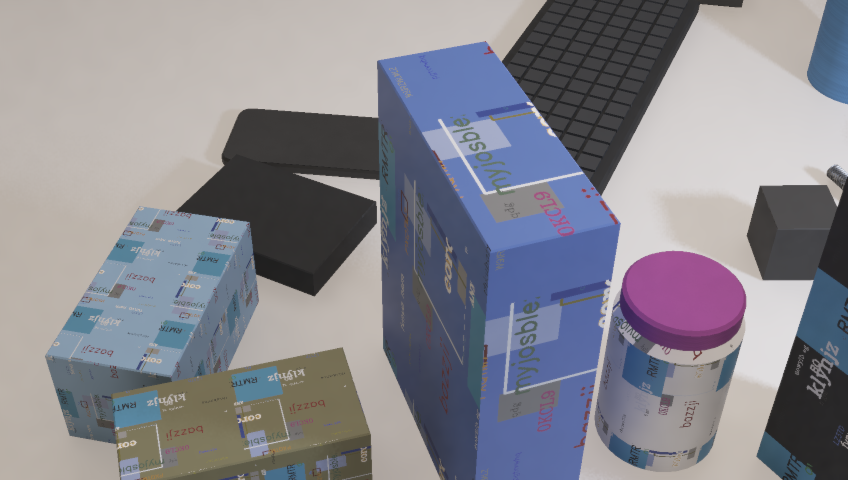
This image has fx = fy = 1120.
What's the front-to-back distance from the box @ (154, 314) to the phone @ (307, 142), relative to the camera? I need it in m. Format: JSON
Answer:
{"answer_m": 0.231}
Say which is nearer to the lens: the point at (363, 435) or the cube @ (790, 230). Format: JSON
Answer:
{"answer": "point at (363, 435)"}
Less than 0.3 m from the camera: is that where the point at (841, 250) is? Format: JSON
Answer:
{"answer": false}
Which of the point at (232, 431) and the point at (145, 256) is at the front, depth-wise? Format: JSON
Answer:
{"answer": "point at (232, 431)"}
Find how much deeper the point at (774, 199) is than the point at (107, 355) in this image. I need it in m. Format: JSON
Answer:
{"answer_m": 0.146}
I'd like to know the distance between the point at (841, 250) and the box @ (154, 314). I need it in m. Format: JSON
Answer:
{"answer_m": 0.373}
